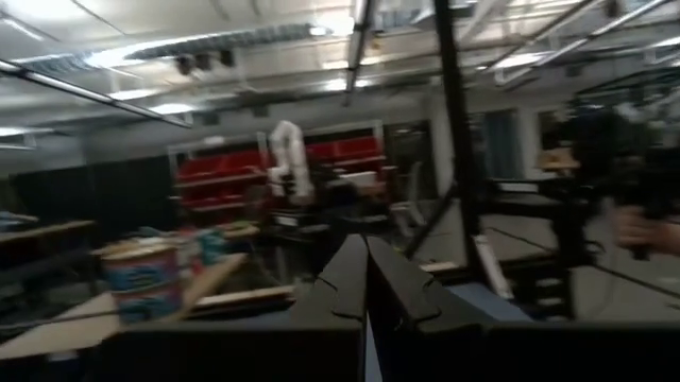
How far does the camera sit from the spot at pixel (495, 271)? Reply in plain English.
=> It's 2.4 ft away.
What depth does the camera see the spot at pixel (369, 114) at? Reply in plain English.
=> Roughly 15.8 ft.
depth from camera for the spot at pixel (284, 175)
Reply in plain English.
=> Depth: 9.4 ft.
